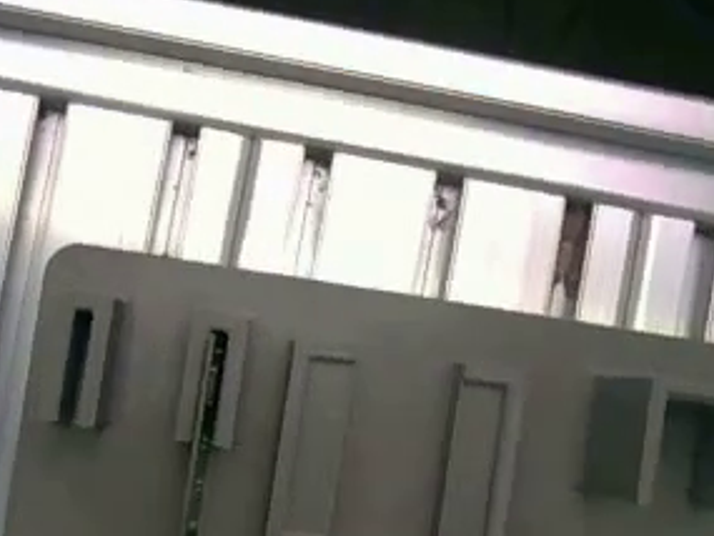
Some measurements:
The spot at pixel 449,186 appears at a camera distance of 0.308 m.
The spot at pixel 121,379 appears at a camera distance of 0.276 m.
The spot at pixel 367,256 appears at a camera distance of 0.296 m.
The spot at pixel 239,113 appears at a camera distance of 0.296 m.
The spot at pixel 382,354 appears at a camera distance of 0.285 m.
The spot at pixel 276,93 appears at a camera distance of 0.298 m.
